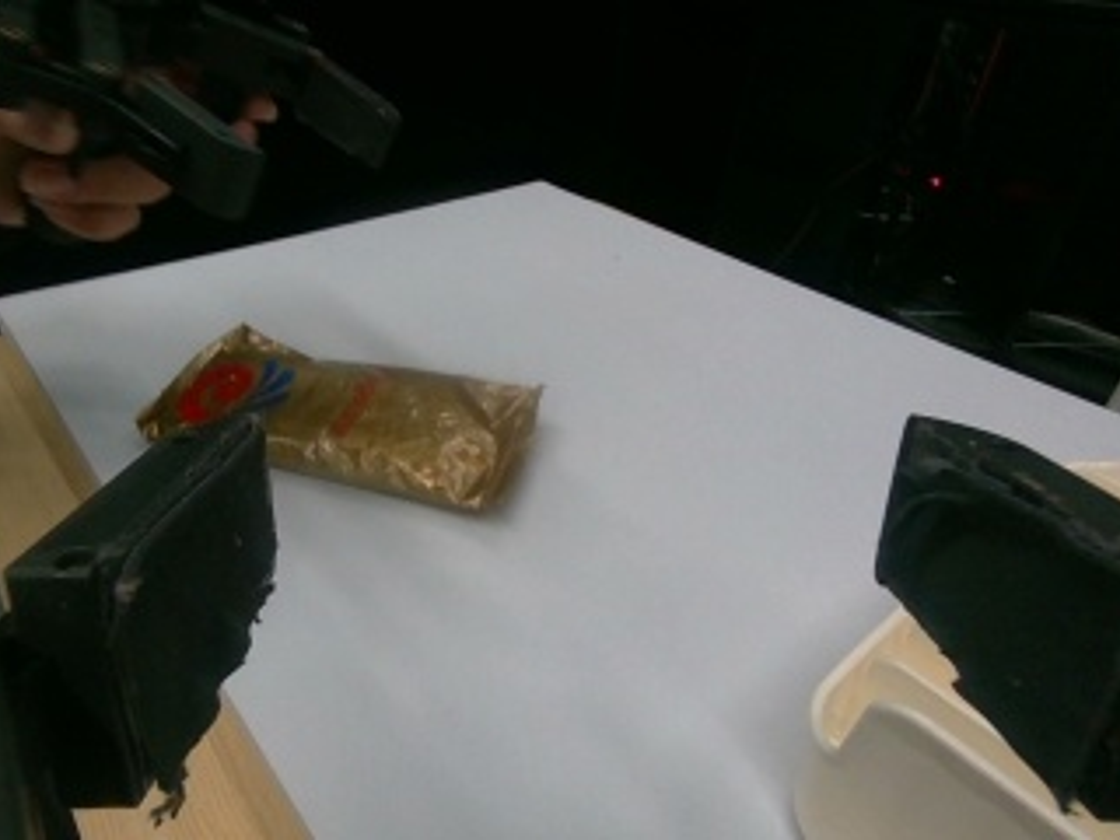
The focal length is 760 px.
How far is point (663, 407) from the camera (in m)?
0.44
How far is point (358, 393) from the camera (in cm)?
39.0
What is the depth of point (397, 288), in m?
0.56
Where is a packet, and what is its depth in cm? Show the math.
Pixel: (411, 432)
Endpoints: (173, 381), (523, 452)
Size in the image = sqrt((523 - 173)^2 + (452 - 381)^2) = 357 px
Actual size ≈ 19.1 cm
Depth = focal length * actual size / size in the image = 760 * 19.1 / 357 = 40.7 cm
